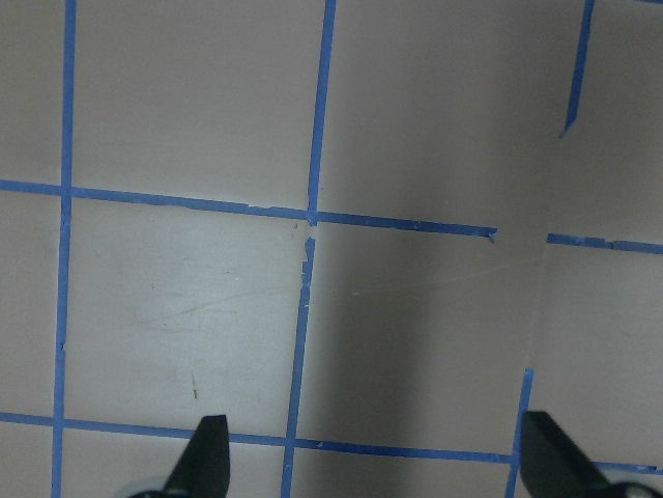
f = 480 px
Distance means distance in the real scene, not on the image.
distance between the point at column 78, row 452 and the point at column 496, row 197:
50.2 cm
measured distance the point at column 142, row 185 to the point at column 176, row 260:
8.0 cm
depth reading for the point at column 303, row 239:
47.5 cm
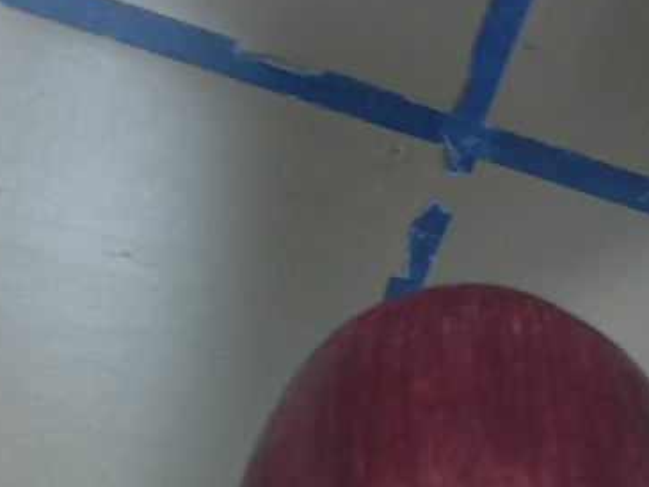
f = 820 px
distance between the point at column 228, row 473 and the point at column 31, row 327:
7.8 cm
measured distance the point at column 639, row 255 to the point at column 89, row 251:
15.8 cm
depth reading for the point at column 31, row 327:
25.5 cm
